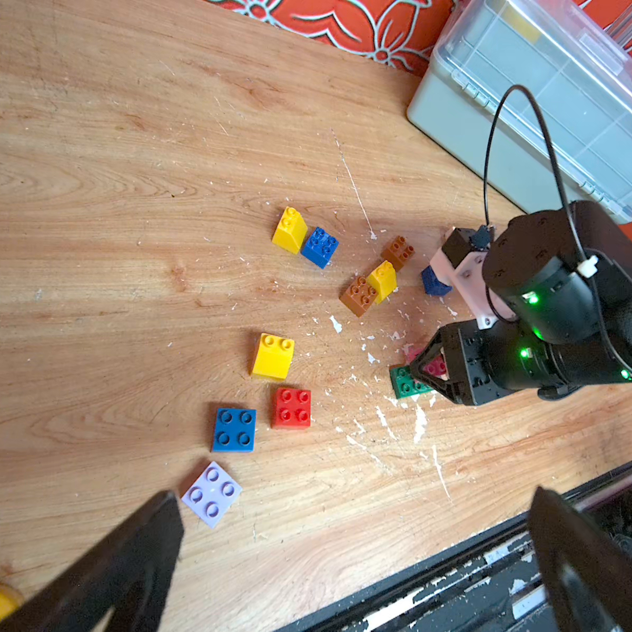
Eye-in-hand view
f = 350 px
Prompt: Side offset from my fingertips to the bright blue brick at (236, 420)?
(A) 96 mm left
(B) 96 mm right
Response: A

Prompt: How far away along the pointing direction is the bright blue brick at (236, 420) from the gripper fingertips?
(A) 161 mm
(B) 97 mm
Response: A

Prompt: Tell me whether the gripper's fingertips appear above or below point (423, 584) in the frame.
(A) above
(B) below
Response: A

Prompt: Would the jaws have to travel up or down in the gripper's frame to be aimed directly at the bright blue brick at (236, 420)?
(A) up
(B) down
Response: B

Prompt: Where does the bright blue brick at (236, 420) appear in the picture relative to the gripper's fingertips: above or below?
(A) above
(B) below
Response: A

